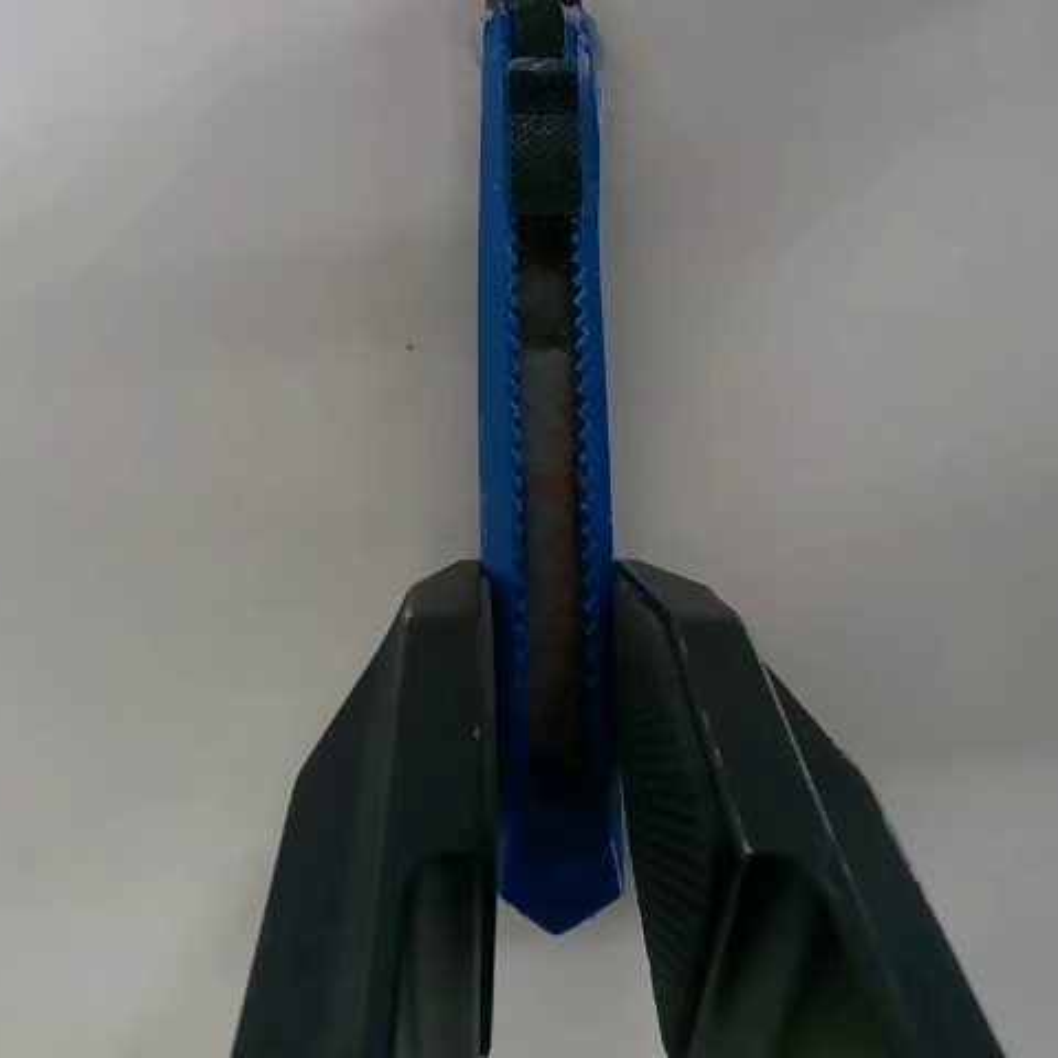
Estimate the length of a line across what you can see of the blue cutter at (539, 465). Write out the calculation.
Real span: about 1.4 cm
Endpoints: (478, 467), (610, 463)
Span in the image = sqrt((610 - 478)^2 + (467 - 463)^2) = 132 px
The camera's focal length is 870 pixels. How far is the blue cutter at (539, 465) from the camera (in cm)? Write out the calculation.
Depth = focal length * real span / span in the image = 870 * 1.4 / 132 = 9.2 cm
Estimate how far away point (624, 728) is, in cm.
8.4
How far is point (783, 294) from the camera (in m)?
0.11
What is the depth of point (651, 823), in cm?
7.4
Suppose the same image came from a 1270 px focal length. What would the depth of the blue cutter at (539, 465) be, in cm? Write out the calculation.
Depth = focal length * real span / span in the image = 1270 * 1.4 / 132 = 13.5 cm
